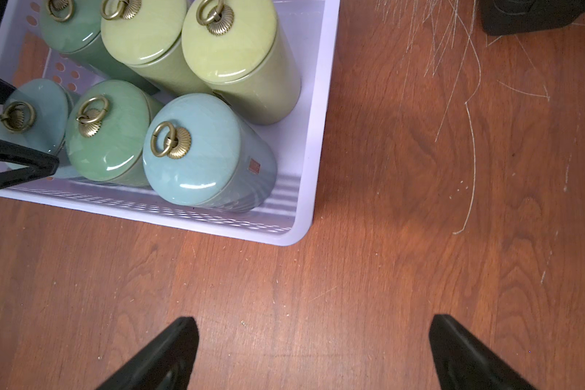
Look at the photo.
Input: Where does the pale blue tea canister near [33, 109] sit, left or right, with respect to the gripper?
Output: For the pale blue tea canister near [33, 109], it's left.
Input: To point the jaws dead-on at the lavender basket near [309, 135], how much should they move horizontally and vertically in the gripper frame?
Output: To line the gripper up with the lavender basket near [309, 135] in its own frame, it should move 0.5 cm left and 4.6 cm up.
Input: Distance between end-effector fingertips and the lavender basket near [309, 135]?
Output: 11.0 cm away.
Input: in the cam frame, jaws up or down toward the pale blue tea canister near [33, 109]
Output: Up.
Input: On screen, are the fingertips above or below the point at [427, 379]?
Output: In the image, the fingertips are above the point at [427, 379].
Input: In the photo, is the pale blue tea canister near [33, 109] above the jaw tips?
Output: Yes.
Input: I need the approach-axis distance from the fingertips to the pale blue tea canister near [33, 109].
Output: Roughly 14.3 cm.
